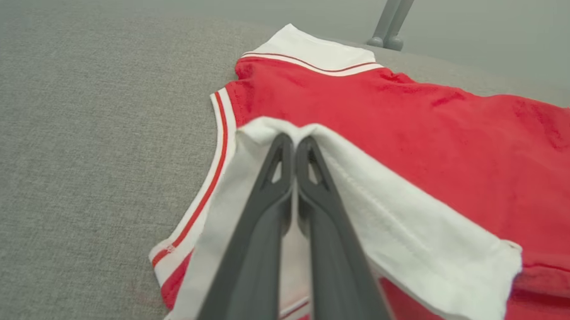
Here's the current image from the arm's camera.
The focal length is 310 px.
Is the surface at <494, 170> nearer to the point the photo was taken from than the surface at <415, 57>?
Yes.
How far is the surface at <45, 261> from me, looking through this camera? Roughly is fine.
About 16 cm.
Checking: how far is the surface at <81, 96> from my camera right now? Roughly is fine.
About 23 cm.
